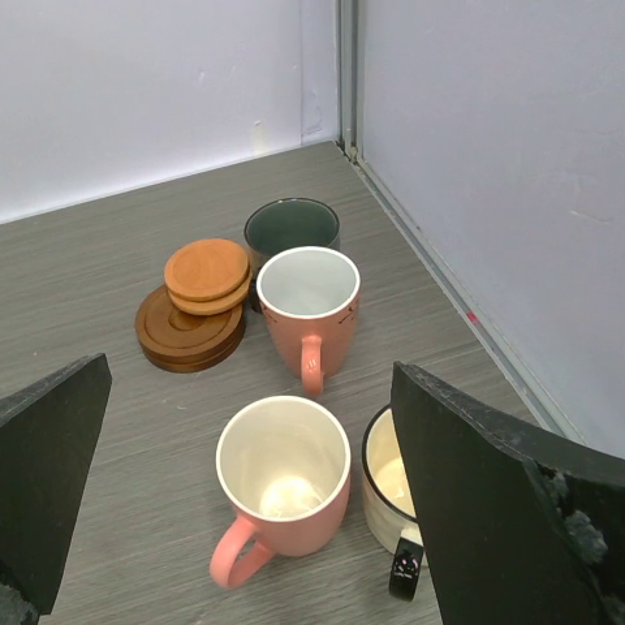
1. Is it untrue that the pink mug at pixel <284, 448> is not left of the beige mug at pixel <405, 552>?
yes
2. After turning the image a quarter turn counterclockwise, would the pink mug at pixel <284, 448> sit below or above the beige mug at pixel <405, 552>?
below
